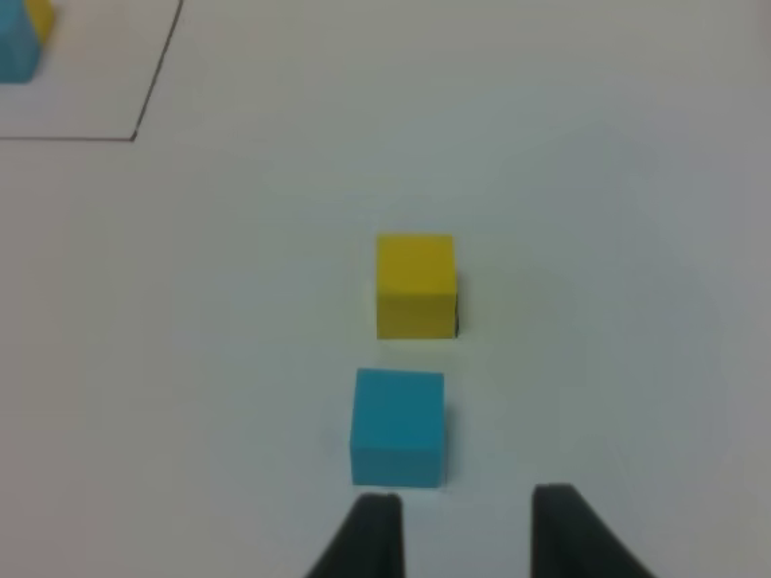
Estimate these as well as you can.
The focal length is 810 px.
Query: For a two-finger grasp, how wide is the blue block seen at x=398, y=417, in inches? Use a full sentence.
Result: Edge to edge, the blue block seen at x=398, y=417 spans 1.6 in.
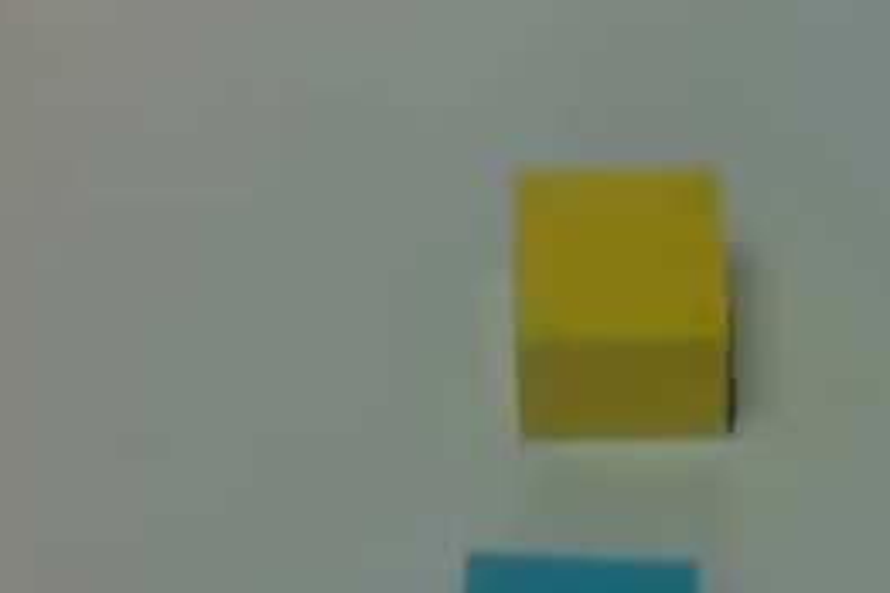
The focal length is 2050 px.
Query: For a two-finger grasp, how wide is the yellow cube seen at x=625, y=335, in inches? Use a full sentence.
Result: Edge to edge, the yellow cube seen at x=625, y=335 spans 1.6 in.
